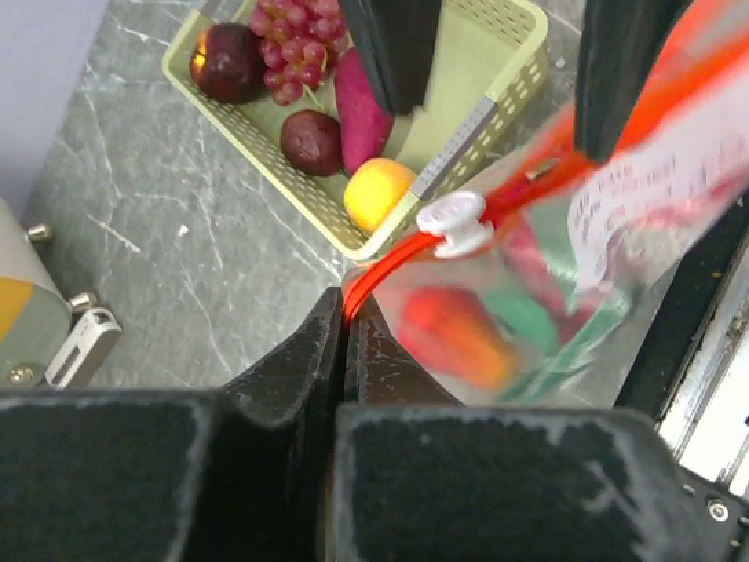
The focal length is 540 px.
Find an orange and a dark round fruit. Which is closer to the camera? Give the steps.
Orange: pixel (380, 182), depth ~ 41.0 cm
Dark round fruit: pixel (310, 134), depth ~ 45.3 cm
Compare the depths: 41.0 < 45.3
Closer to the camera: orange
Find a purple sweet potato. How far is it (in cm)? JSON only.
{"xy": [365, 124], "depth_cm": 44.0}
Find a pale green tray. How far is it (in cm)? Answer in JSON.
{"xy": [490, 59], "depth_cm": 44.2}
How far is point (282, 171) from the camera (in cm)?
44.6
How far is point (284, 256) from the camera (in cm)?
50.7
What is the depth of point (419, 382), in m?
0.084
